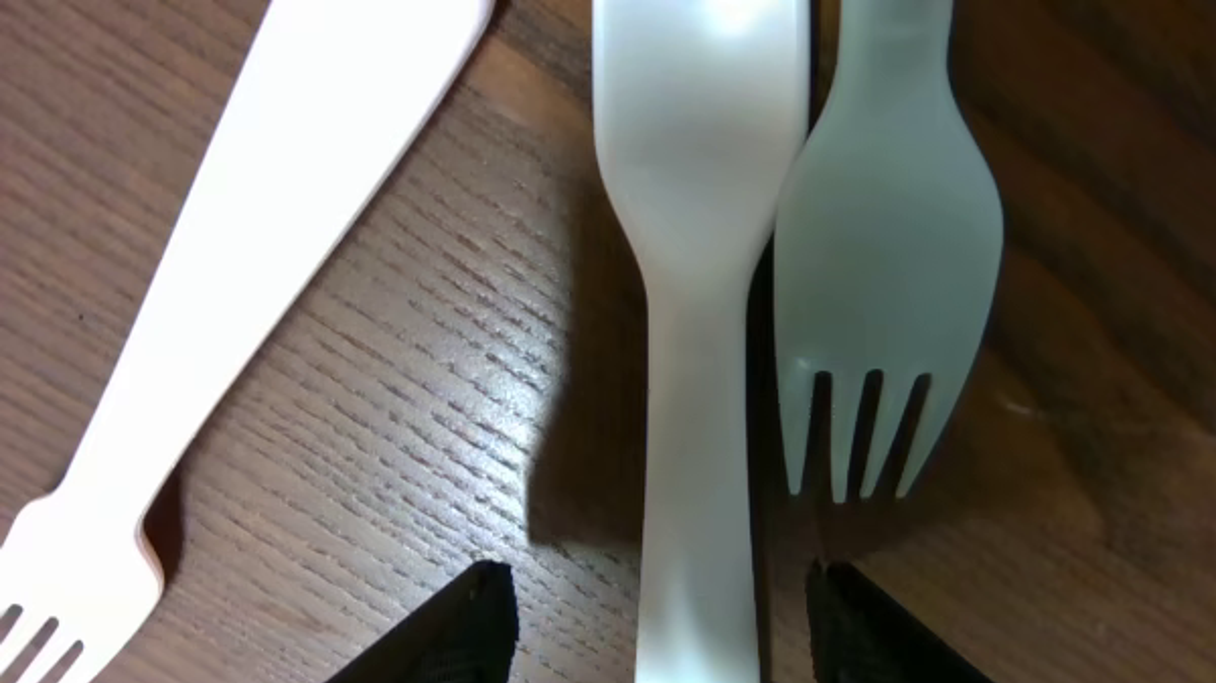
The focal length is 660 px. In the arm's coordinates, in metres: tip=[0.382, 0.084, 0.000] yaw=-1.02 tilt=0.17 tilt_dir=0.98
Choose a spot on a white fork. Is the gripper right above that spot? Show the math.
White fork: pixel (888, 223)
Spot straight below the gripper: (650, 574)
Offset right in the picture ≈ 0.029 m
Offset up in the picture ≈ 0.054 m
Picture right, in the arm's axes = (cos(yaw), sin(yaw)) = (cos(-1.02), sin(-1.02)) = (0.523, -0.852)
Picture up, in the arm's axes = (-sin(yaw), cos(yaw)) = (0.852, 0.523)
Move = offset right × picture right + offset up × picture up = 0.029 × (0.523, -0.852) + 0.054 × (0.852, 0.523) = (0.061, 0.004) m
New position = tip + move = (0.382, 0.084) + (0.061, 0.004) = (0.443, 0.088) m
Length of the move = √(0.061² + 0.004²) = 0.061 m
Lined up (within 0.02 m)? 0.061 ≥ 0.02, so no
